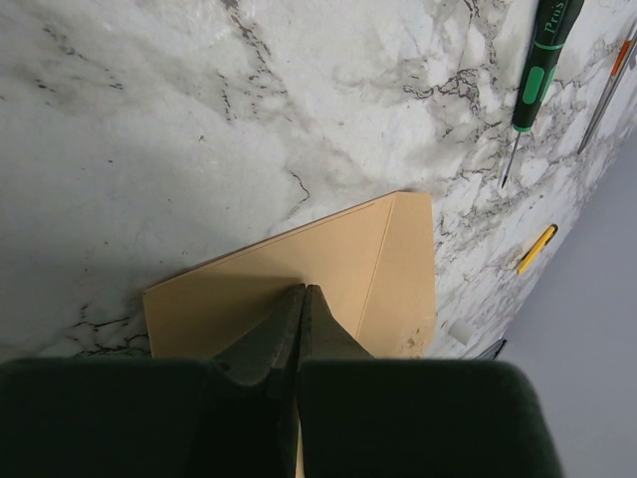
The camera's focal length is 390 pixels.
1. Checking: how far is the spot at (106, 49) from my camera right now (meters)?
0.069 m
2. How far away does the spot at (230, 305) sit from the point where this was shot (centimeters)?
12.5 cm
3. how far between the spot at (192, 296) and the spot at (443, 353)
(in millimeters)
371 mm
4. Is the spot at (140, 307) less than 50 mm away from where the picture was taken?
No
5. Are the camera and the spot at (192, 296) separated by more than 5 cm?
Yes
